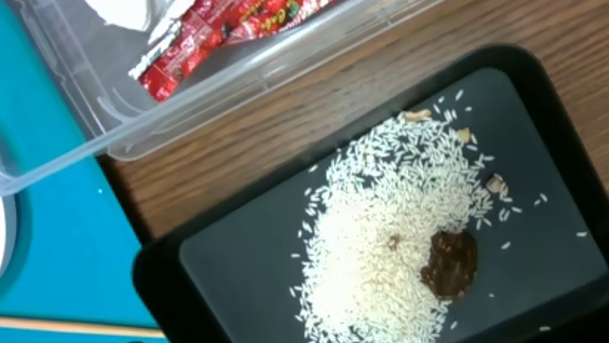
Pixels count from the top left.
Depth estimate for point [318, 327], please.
about 326 millimetres
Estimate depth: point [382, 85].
about 292 millimetres
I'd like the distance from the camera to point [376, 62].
about 291 millimetres
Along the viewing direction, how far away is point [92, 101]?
about 335 millimetres
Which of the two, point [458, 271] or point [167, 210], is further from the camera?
point [167, 210]
